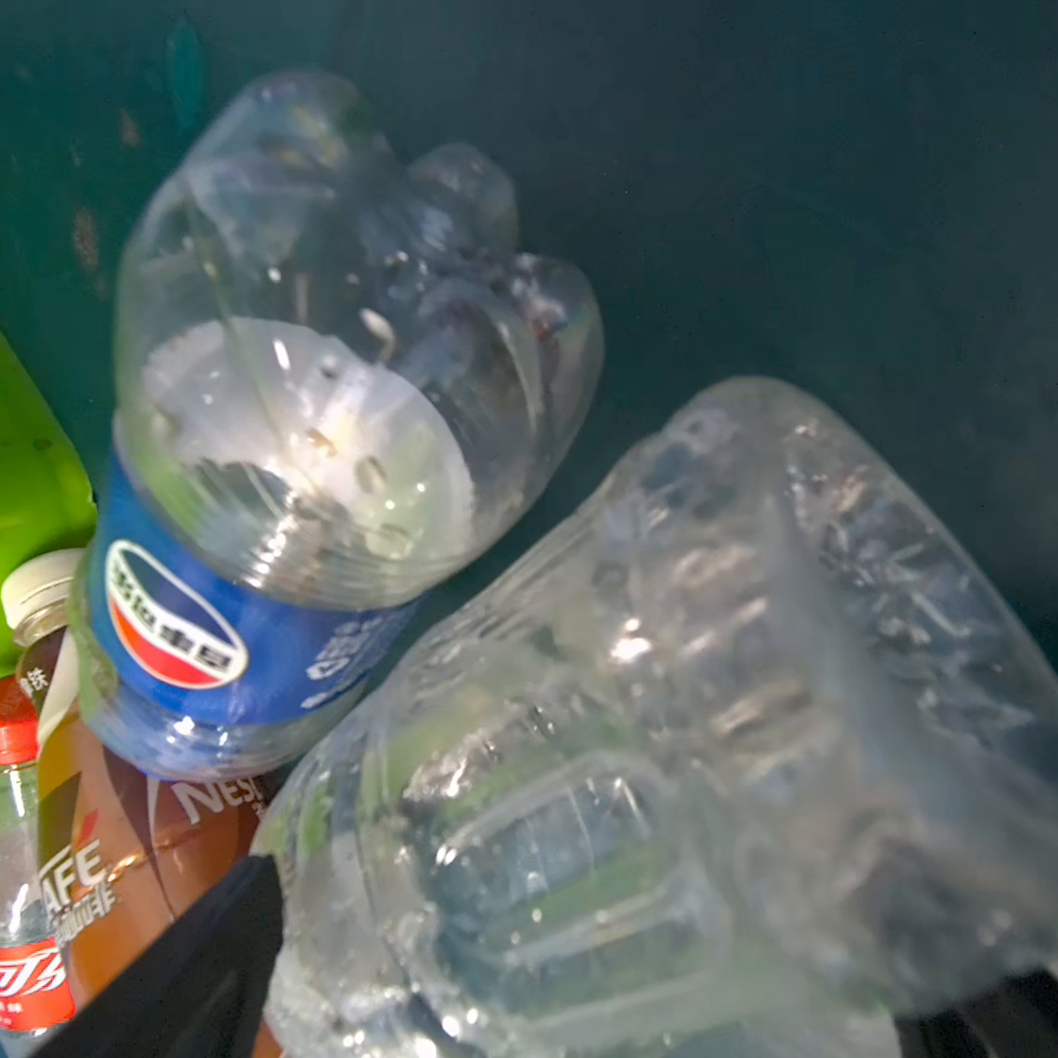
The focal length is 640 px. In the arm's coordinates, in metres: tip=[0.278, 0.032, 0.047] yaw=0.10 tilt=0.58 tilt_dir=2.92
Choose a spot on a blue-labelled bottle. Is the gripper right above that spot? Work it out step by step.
Blue-labelled bottle: pixel (313, 393)
Where the gripper would land: (654, 741)
Gap right in the image ≈ -0.023 m
Gap up in the image ≈ 0.068 m
Image right, in the arm's axes = (cos(yaw), sin(yaw)) = (cos(0.10), sin(0.10)) = (0.995, 0.100)
Image up, in the arm's axes = (-sin(yaw), cos(yaw)) = (-0.100, 0.995)
Move = gap right * image right + gap up * image up = -0.023 * (0.995, 0.100) + 0.068 * (-0.100, 0.995) = (-0.030, 0.065) m
Target = tip + move = (0.278, 0.032) + (-0.030, 0.065) = (0.248, 0.097) m
Length of the move = sqrt((-0.030)^2 + 0.065^2) = 0.072 m
Lined up (within 0.02 m)? 0.072 >= 0.02, so no
